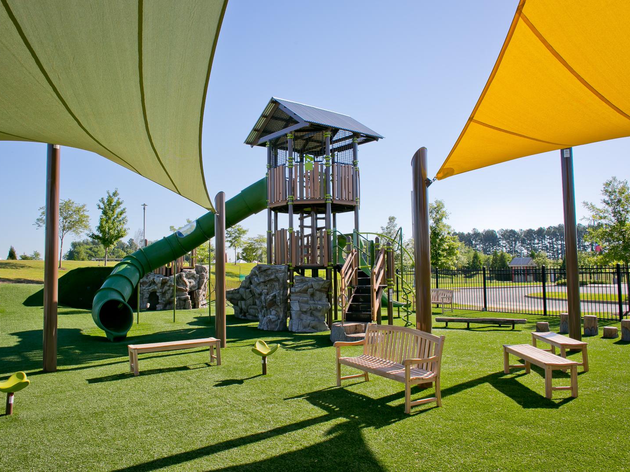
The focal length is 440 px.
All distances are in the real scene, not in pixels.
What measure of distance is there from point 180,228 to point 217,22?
29.8ft

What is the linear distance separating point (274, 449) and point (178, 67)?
3308 millimetres

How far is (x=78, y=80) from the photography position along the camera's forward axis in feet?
11.7

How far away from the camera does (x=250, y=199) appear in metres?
15.0

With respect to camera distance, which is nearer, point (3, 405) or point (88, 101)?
point (88, 101)

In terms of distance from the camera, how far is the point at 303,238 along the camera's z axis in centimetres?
1319

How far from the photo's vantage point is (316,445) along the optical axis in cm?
387

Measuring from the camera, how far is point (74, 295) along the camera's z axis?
1935 cm

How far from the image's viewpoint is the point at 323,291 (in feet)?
40.4

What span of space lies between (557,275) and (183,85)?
56291 millimetres

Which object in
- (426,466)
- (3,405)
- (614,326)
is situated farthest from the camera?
(614,326)

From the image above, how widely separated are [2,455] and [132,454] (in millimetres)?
1124

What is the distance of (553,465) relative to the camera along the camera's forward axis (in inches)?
136

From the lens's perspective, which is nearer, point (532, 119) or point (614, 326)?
point (532, 119)

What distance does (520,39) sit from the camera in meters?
3.74

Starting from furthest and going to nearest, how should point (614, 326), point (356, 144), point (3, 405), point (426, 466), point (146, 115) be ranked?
point (356, 144) > point (614, 326) > point (3, 405) > point (146, 115) > point (426, 466)

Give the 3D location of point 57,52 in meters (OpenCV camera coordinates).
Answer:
(-1.88, -1.35, 3.15)

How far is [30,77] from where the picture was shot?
3430mm

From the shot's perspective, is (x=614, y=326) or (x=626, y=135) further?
(x=614, y=326)

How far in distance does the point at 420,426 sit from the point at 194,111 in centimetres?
376

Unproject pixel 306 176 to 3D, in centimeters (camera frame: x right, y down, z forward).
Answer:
(-27, -180, 1332)

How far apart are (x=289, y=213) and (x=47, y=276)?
24.6ft

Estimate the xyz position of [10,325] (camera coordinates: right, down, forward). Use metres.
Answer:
(-8.51, 2.50, 11.99)
